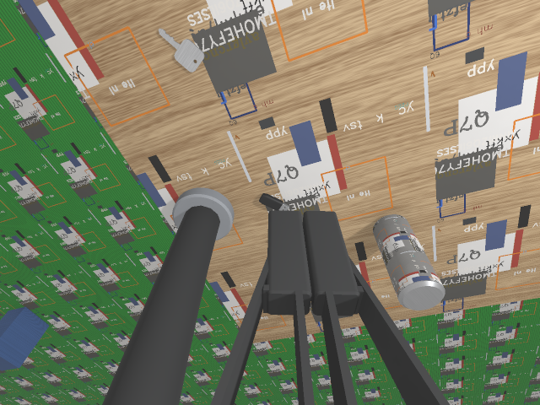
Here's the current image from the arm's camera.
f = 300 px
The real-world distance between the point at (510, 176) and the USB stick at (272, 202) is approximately 325 mm.
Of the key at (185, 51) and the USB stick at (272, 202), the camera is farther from the USB stick.
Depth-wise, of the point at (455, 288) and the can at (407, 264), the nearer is the can at (407, 264).
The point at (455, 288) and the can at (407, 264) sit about 249 mm from each other.
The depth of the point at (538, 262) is 496 mm.
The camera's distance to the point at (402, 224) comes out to 426 mm.
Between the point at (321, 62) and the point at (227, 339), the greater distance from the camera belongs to the point at (227, 339).
